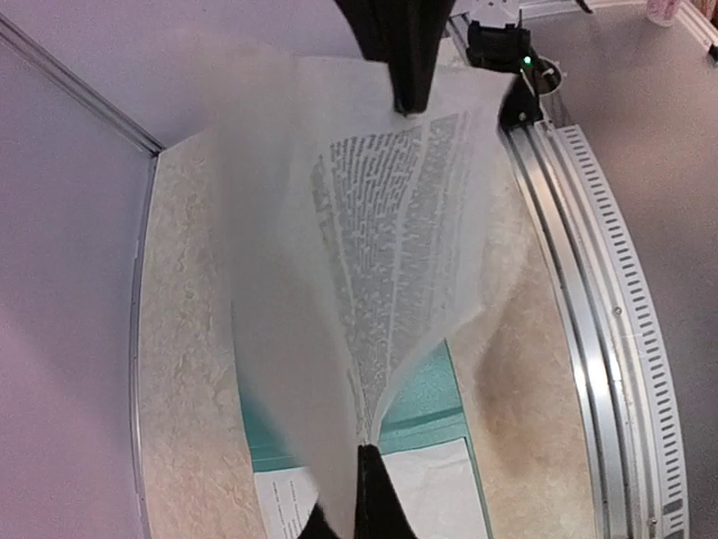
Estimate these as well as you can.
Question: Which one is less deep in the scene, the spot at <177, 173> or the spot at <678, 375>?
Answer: The spot at <678, 375> is closer.

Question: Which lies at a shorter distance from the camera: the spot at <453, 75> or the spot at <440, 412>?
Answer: The spot at <453, 75> is nearer the lens.

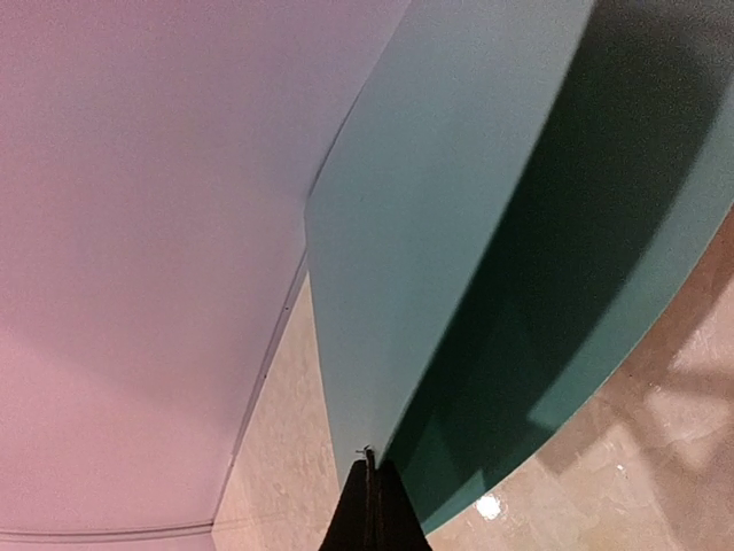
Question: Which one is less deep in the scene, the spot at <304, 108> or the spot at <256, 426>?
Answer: The spot at <304, 108> is closer.

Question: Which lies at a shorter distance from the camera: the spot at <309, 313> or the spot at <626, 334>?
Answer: The spot at <626, 334> is nearer the lens.

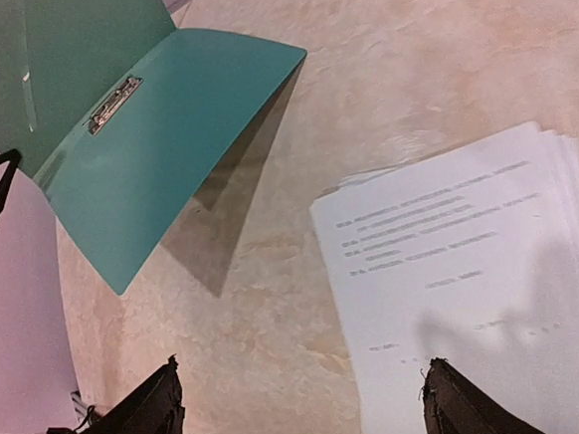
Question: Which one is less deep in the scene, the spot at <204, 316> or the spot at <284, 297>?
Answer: The spot at <284, 297> is closer.

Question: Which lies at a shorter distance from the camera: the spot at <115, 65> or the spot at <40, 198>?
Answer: The spot at <115, 65> is nearer the lens.

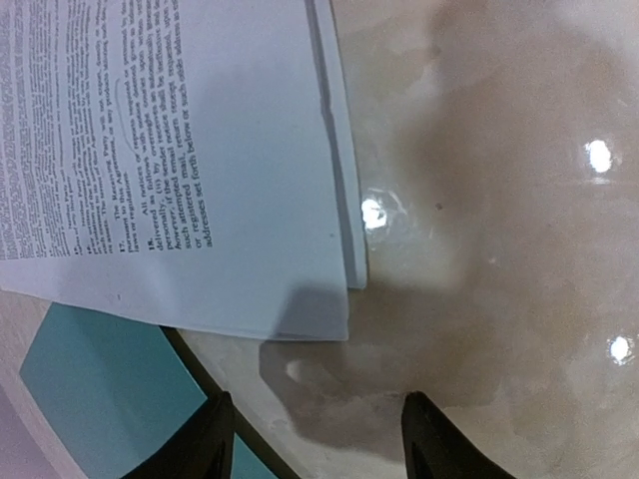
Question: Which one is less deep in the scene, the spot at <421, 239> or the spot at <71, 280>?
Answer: The spot at <421, 239> is closer.

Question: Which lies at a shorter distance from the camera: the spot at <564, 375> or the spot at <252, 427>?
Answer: The spot at <564, 375> is nearer the lens.

